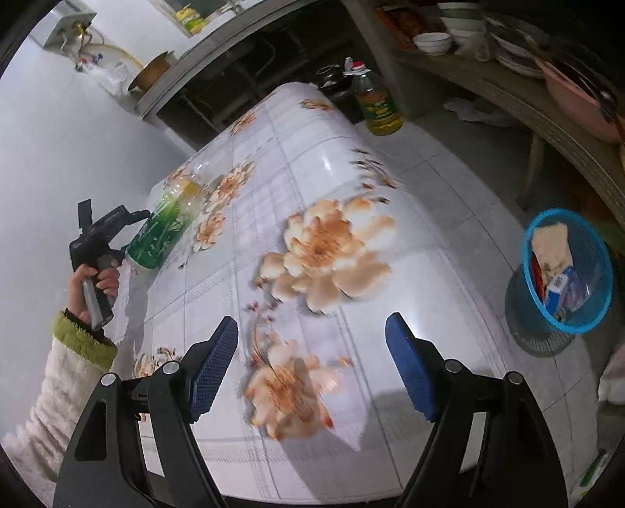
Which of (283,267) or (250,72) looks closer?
(283,267)

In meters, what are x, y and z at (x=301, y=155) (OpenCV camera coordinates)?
(-0.010, -0.136, 0.297)

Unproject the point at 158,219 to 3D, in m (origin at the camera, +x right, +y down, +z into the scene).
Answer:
(-0.259, -0.067, 0.350)

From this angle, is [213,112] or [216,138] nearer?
[216,138]

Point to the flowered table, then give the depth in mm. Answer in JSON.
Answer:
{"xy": [350, 176], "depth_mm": 234}

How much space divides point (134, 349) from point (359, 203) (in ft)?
1.41

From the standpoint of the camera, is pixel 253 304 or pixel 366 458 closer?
pixel 366 458

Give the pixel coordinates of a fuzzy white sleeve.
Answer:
(50,386)

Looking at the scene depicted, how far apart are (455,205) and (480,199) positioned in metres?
0.09

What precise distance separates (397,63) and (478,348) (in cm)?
100.6

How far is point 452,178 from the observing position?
26.90 inches

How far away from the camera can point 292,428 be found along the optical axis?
14.9cm

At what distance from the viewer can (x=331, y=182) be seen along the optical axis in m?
0.24

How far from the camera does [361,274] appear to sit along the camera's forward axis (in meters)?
0.18

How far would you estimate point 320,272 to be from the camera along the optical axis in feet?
0.65

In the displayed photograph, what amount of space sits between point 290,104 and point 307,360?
0.47 meters

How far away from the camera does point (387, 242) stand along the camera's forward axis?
17.9cm

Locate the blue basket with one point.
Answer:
(566,273)

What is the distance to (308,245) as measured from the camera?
219 millimetres

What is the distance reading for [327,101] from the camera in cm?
44.6
